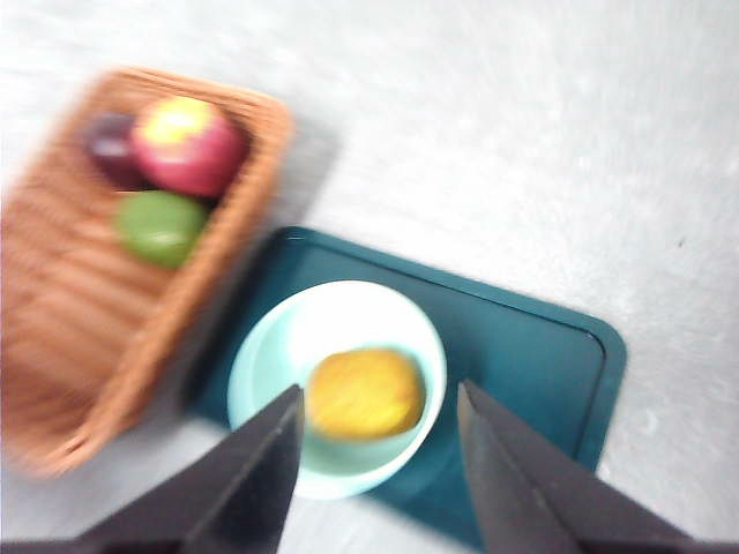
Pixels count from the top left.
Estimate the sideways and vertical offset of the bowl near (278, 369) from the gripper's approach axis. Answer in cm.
left by 6.3 centimetres, then down by 10.2 centimetres
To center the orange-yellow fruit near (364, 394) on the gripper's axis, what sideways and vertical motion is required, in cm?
left by 0.9 centimetres, then down by 9.9 centimetres
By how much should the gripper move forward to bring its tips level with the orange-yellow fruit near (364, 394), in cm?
14.9 centimetres
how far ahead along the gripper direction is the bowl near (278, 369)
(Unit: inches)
7.1 inches
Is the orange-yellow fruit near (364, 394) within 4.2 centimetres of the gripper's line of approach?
no
